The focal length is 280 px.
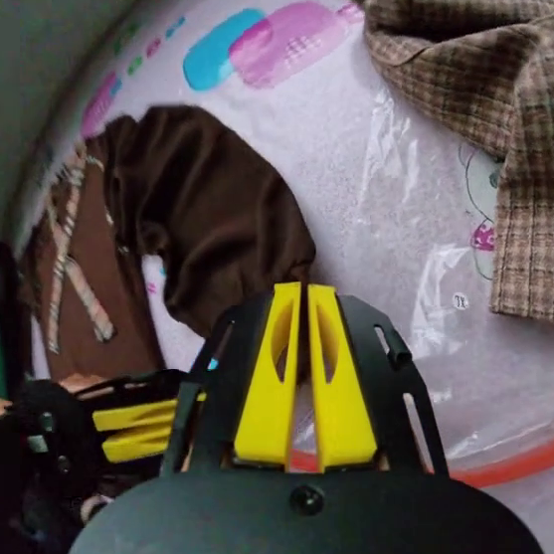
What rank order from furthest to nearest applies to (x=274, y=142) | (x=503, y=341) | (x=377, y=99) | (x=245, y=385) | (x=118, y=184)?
1. (x=118, y=184)
2. (x=274, y=142)
3. (x=377, y=99)
4. (x=503, y=341)
5. (x=245, y=385)

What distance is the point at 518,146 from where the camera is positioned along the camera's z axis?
4.25 inches

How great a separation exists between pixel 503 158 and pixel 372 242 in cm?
11.5

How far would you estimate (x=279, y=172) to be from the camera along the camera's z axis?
0.236 meters

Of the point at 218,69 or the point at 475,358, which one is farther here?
the point at 218,69

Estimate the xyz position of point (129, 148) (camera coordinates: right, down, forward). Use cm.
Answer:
(-20.2, -17.1, 32.9)

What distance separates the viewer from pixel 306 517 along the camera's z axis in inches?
1.54

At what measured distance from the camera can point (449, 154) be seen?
6.75 inches

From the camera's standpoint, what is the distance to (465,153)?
0.166m

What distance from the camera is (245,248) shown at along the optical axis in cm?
24.0

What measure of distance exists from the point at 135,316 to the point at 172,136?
218 mm

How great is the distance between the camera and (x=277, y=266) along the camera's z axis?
0.722 ft

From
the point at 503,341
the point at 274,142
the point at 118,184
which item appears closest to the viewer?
the point at 503,341

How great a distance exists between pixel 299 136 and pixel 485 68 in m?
0.158

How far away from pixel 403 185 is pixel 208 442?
201 millimetres

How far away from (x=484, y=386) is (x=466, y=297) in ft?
0.222

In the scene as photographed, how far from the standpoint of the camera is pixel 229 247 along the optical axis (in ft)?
0.805

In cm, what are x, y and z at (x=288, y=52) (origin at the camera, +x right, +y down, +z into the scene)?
(0.6, -23.6, 23.8)

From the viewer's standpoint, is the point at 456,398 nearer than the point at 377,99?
Yes

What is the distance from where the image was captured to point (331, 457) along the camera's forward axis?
0.181ft

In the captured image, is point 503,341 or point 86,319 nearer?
point 503,341

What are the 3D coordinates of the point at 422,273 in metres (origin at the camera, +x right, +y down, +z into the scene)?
(0.103, -0.003, 0.181)

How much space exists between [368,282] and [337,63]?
0.680 ft
